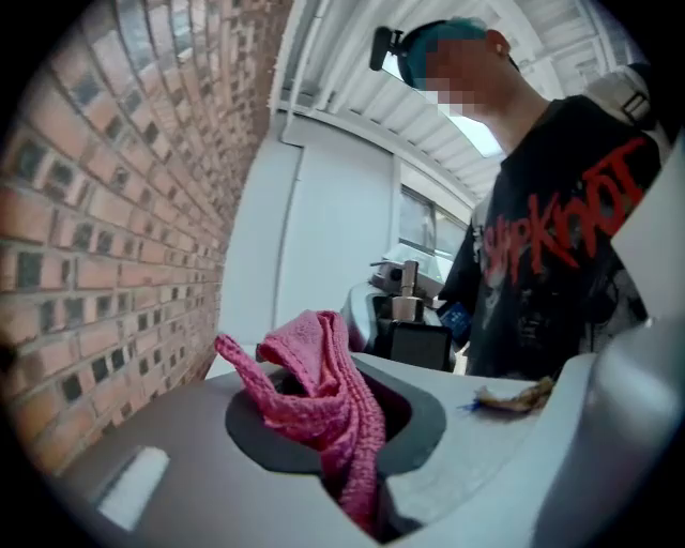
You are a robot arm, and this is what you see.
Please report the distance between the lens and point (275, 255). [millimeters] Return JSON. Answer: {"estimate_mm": 1105}
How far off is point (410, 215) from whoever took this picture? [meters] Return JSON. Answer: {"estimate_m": 2.081}
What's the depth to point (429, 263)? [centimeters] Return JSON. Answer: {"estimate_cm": 22.5}
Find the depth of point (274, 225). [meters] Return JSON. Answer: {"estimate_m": 1.107}
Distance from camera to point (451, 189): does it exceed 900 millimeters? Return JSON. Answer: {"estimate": true}
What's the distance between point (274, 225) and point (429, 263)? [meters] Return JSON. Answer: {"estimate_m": 1.143}
